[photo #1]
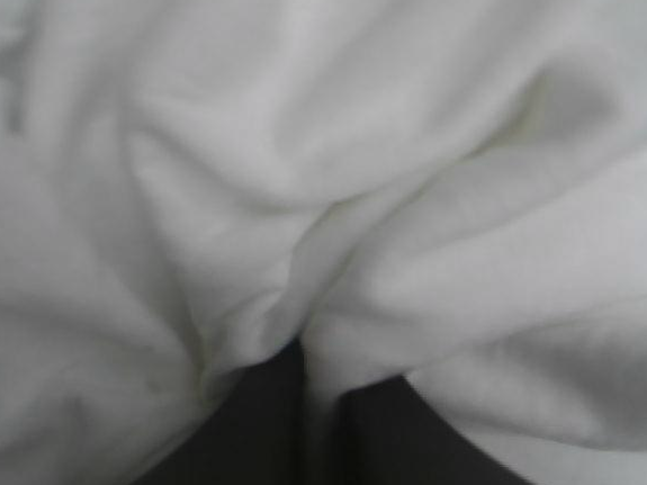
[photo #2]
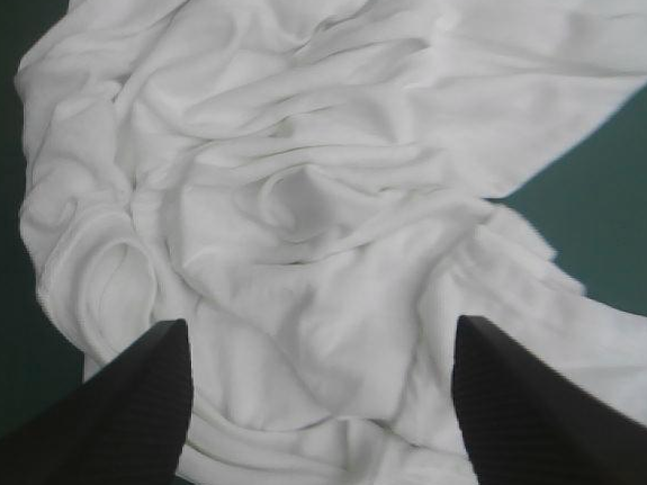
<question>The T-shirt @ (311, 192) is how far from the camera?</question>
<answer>27.9 centimetres</answer>
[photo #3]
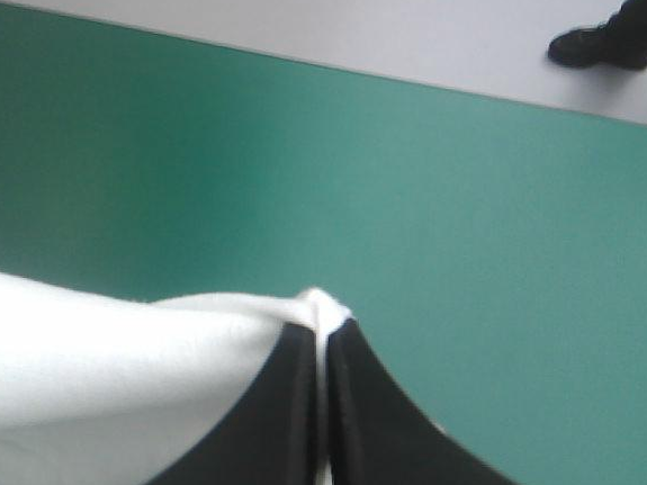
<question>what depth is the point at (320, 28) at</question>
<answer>163.5 centimetres</answer>
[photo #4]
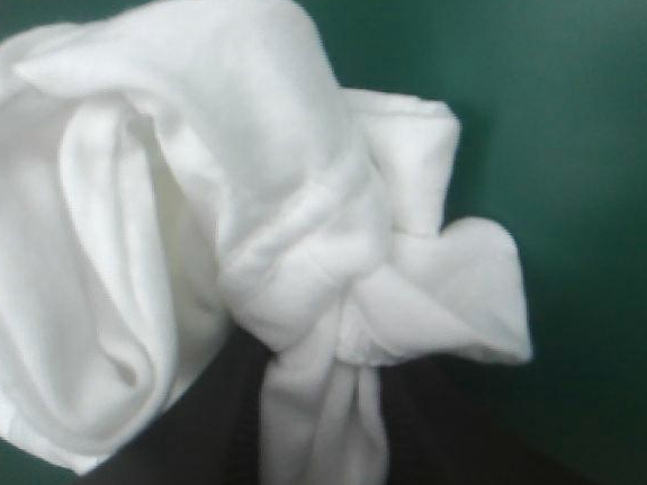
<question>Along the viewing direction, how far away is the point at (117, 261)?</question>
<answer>10.2 centimetres</answer>
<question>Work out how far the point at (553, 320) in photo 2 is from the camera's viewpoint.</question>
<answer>28.5 centimetres</answer>
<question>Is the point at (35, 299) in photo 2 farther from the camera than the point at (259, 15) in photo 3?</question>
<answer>No</answer>
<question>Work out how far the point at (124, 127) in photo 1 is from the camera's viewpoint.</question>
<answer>11.4 centimetres</answer>
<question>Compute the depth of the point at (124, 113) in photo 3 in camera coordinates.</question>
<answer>55.8 centimetres</answer>
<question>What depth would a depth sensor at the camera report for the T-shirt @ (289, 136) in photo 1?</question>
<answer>11.4 centimetres</answer>
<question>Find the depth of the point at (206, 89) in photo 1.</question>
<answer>11.2 centimetres</answer>
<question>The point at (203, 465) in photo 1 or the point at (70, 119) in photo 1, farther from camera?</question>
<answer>The point at (70, 119) in photo 1</answer>
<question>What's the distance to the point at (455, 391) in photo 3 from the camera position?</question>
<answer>45.4 centimetres</answer>
